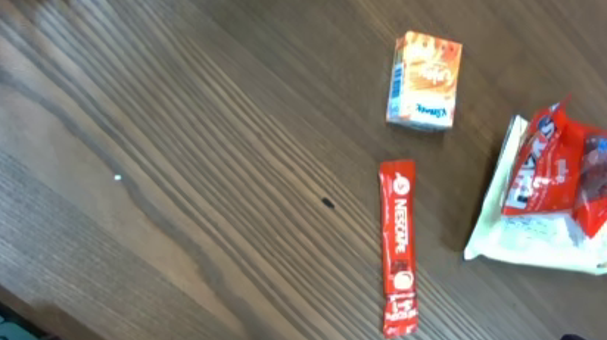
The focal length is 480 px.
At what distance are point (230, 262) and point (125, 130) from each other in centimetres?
13.0

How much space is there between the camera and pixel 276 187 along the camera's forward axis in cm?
39.3

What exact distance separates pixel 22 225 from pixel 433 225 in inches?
13.10

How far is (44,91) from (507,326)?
0.45 m

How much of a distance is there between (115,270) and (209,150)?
0.377 feet

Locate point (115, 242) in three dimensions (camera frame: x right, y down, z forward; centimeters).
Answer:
(-14.1, 5.5, 36.0)

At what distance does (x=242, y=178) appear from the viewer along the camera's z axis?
0.39m

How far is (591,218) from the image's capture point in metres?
0.40

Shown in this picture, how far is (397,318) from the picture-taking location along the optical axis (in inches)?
16.41

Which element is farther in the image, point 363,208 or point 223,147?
point 363,208

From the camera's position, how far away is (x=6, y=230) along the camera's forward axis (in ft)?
1.12

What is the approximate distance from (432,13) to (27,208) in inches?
14.43

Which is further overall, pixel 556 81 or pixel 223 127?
pixel 556 81

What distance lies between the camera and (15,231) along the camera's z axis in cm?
34.2

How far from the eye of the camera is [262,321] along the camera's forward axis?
1.279ft

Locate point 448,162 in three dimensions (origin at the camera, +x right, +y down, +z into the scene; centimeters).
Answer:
(13.3, -0.6, 43.7)

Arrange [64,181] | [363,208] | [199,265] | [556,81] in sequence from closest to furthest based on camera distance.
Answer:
[64,181]
[199,265]
[363,208]
[556,81]

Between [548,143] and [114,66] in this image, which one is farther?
[548,143]

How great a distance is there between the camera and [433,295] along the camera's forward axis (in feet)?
1.42

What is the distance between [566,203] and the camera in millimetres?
386

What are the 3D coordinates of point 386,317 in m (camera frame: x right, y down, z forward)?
(0.074, 0.131, 0.416)

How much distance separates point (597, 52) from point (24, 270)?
555mm

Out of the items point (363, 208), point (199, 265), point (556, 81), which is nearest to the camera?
point (199, 265)
